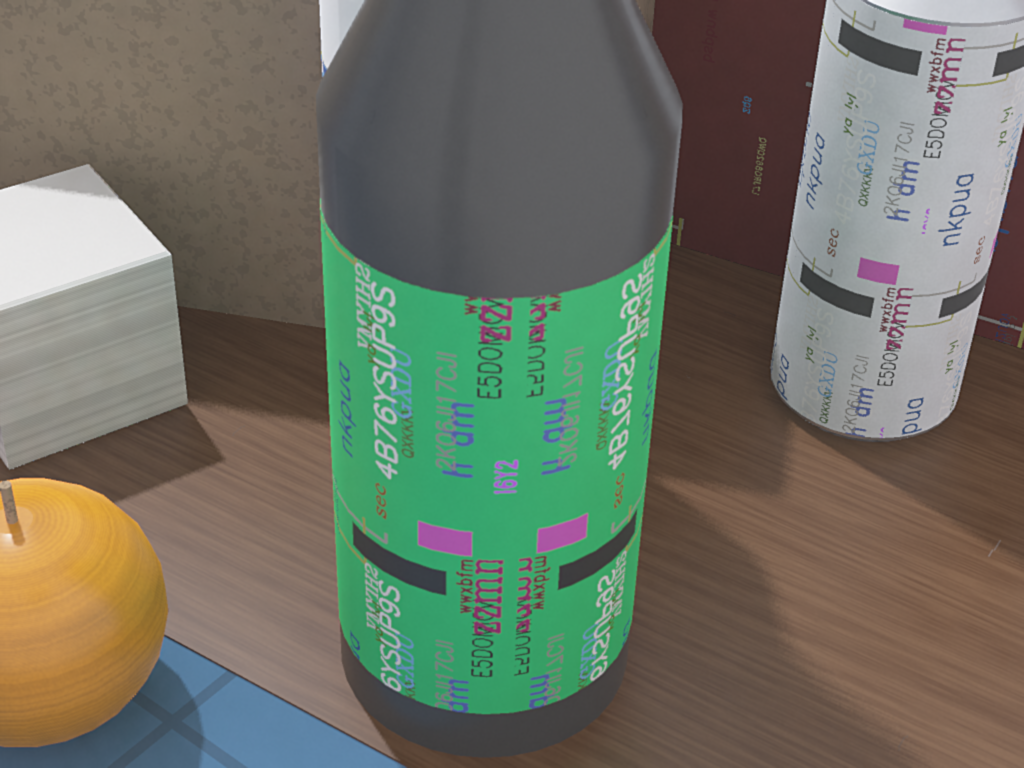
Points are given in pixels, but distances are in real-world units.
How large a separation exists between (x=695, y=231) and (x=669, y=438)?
9.3 centimetres

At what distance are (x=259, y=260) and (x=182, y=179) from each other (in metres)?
0.032

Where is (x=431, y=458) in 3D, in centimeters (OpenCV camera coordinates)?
(-1.6, 1.5, 34.7)

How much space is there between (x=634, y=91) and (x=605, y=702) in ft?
0.520

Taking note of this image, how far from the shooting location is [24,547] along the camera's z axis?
37.2 cm

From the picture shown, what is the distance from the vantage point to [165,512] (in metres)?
0.460

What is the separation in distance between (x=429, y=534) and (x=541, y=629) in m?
0.036

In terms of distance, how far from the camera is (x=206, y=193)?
503 millimetres

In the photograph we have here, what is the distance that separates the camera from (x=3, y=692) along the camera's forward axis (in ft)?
1.208

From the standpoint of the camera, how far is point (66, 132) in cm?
50.0

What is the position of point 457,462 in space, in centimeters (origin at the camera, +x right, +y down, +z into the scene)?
(-1.1, 1.5, 34.5)

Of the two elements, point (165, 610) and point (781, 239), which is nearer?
point (165, 610)

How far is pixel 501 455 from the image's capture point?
0.344 metres

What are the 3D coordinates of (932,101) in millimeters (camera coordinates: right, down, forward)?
(100, -67, 419)

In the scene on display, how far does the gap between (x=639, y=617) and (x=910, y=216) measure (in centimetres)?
12.0

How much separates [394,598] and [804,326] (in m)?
0.156

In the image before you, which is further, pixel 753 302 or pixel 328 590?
pixel 753 302

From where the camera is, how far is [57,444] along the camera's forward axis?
1.557 ft

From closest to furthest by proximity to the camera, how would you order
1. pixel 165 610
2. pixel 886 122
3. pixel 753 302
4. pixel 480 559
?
pixel 480 559, pixel 165 610, pixel 886 122, pixel 753 302

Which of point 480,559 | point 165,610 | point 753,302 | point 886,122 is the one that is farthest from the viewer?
point 753,302

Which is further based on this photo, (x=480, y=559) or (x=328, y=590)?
(x=328, y=590)

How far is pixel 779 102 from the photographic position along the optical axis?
1.695ft

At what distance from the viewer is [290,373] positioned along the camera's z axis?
50.7cm
